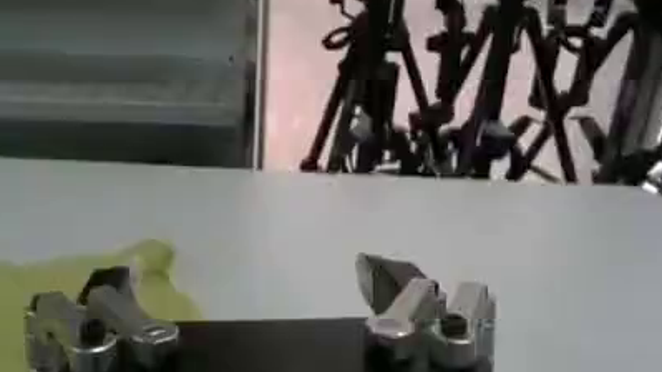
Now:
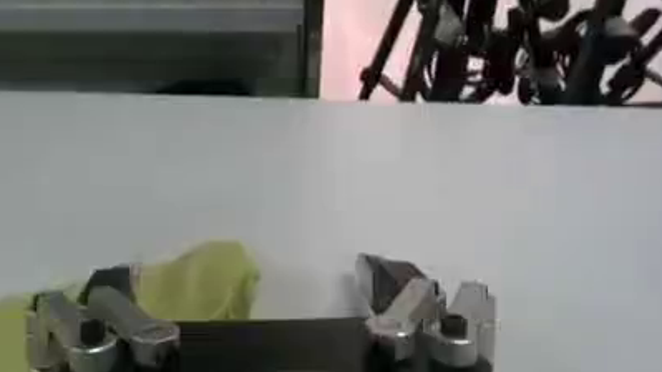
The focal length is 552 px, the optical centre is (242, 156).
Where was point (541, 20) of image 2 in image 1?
[437, 122]
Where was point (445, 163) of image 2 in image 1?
[298, 205]
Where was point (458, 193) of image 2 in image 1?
[300, 220]
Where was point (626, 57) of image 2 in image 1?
[506, 152]
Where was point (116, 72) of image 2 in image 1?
[89, 156]
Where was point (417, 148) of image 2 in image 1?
[284, 197]
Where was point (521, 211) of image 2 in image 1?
[334, 229]
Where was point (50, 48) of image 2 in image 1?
[32, 135]
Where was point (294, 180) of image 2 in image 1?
[202, 211]
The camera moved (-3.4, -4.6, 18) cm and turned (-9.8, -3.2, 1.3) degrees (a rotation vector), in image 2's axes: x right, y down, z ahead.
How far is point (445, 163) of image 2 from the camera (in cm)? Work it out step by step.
Match in image 1: (298, 205)
Lens distortion: small
Corrected for the turn = (298, 205) rotated by (9.8, 3.2, -1.3) degrees = (329, 109)
Shift in x = 329 - 445 = -116 px
Pixels from centre = 329 - 242 = 87 px
Depth = (focal length * move right - pixels from centre * move ahead) / shift = (552 * (-3.4) - 87 * 18) / (-116) = (-1876.8 - 1566) / (-116) = -3442.8 / (-116) = 29.7 cm
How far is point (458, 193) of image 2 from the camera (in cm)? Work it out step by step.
Match in image 1: (300, 220)
Lens distortion: small
Corrected for the turn = (300, 220) rotated by (9.8, 3.2, -1.3) degrees = (331, 124)
Shift in x = 331 - 458 = -127 px
Pixels from centre = 331 - 242 = 89 px
Depth = (focal length * move right - pixels from centre * move ahead) / shift = (552 * (-3.4) - 89 * 18) / (-127) = (-1876.8 - 1602) / (-127) = -3478.8 / (-127) = 27.4 cm
